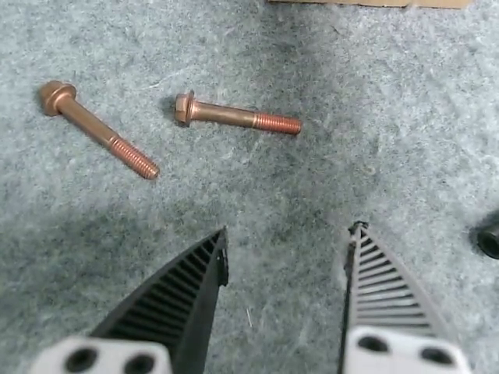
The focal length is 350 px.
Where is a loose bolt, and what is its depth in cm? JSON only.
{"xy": [234, 118], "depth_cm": 20.6}
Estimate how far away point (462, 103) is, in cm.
23.8
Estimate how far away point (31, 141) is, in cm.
19.5
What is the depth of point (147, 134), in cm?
20.4
